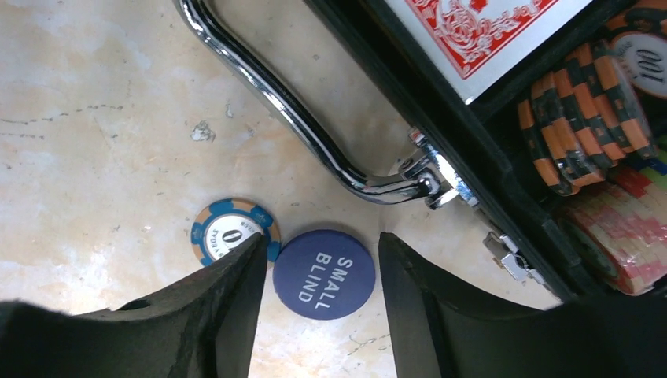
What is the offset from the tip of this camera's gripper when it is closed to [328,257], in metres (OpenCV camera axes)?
(0.002, 0.010, 0.005)

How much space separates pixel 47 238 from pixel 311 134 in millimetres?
131

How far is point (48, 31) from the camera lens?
0.12 metres

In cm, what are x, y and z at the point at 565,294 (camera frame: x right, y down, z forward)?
(8.7, 3.9, 12.6)

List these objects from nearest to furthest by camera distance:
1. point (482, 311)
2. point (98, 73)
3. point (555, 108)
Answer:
point (482, 311), point (555, 108), point (98, 73)

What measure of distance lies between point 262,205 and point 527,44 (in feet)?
0.37

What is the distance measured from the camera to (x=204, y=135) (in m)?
0.14

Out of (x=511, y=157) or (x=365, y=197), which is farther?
(x=365, y=197)

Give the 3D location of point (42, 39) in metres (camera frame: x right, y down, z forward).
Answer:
(-0.109, -0.056, 0.125)

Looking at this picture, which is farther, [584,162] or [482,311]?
[584,162]

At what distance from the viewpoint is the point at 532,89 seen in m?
0.11

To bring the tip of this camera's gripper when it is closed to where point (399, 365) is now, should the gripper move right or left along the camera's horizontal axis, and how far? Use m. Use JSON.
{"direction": "right", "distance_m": 0.026}

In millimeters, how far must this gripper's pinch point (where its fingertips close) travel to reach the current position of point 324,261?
12

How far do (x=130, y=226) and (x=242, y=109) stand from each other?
7.5cm

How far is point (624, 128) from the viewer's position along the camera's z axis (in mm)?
95

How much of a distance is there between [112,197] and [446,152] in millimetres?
138

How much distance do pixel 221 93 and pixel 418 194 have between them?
0.278 ft

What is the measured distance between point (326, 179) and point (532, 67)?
84 millimetres

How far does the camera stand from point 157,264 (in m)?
0.16

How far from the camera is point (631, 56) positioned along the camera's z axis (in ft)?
0.34

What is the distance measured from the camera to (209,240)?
0.15 metres

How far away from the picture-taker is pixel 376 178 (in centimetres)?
13.4

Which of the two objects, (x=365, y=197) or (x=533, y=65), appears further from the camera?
(x=365, y=197)

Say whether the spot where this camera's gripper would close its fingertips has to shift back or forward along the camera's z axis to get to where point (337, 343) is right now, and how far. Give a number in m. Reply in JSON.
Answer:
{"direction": "forward", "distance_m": 0.027}

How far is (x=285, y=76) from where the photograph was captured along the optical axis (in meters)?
0.13

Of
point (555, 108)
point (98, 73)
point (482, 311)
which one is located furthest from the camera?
point (98, 73)

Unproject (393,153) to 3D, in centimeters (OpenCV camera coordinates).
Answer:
(2.5, -1.6, 14.3)
